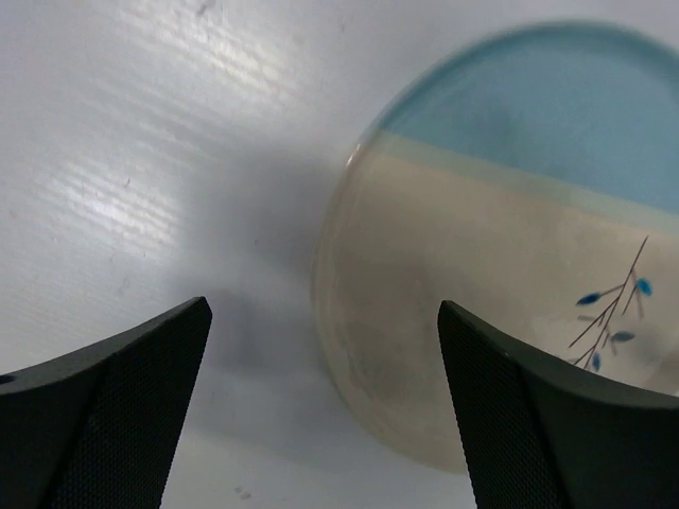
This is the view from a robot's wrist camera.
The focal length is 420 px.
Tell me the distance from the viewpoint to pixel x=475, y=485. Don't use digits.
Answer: One hundred ten millimetres
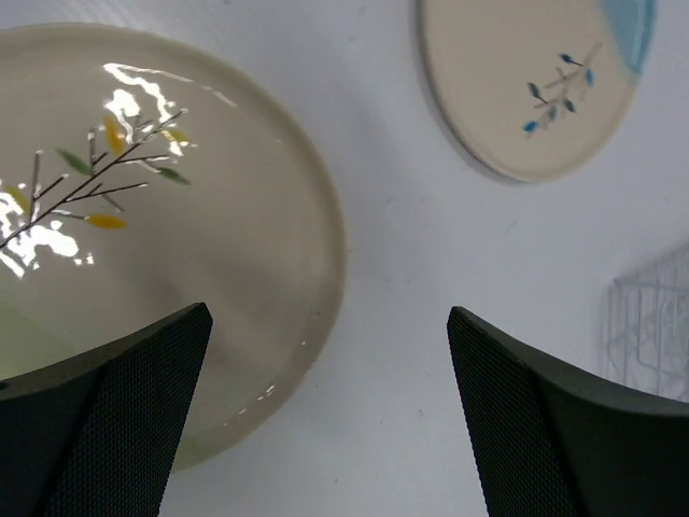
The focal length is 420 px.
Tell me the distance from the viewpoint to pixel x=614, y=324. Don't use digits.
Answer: Four hundred millimetres
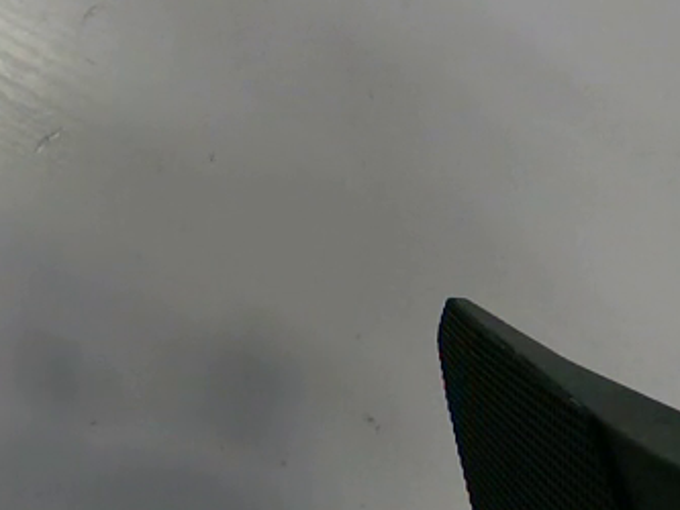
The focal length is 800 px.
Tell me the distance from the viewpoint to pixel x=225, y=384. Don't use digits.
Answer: Two hundred fifty-three millimetres
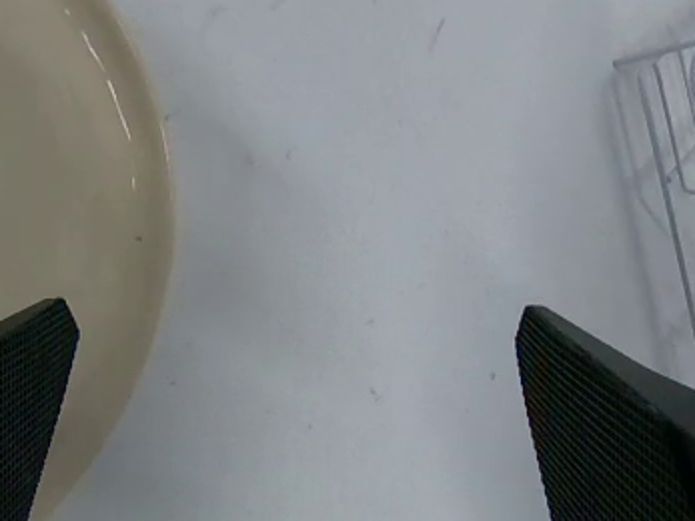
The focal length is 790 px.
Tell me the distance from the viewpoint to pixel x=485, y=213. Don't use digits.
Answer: Three hundred fifty-four millimetres
